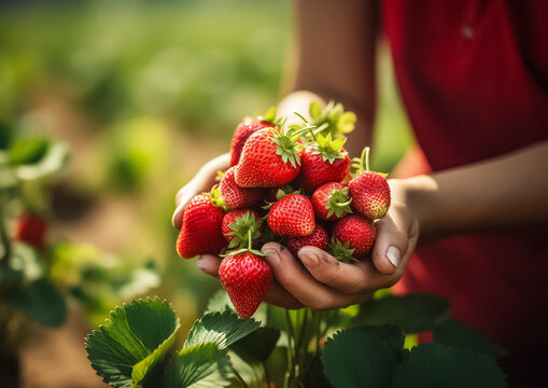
width (the strawberry at <369, 190>) (centimetres): 2.6
the strawberry at <369, 190> actual length (centimetres): 4.5
the strawberry at <369, 190> to the green leaf at <405, 312> straight line (centimetres): 12.8
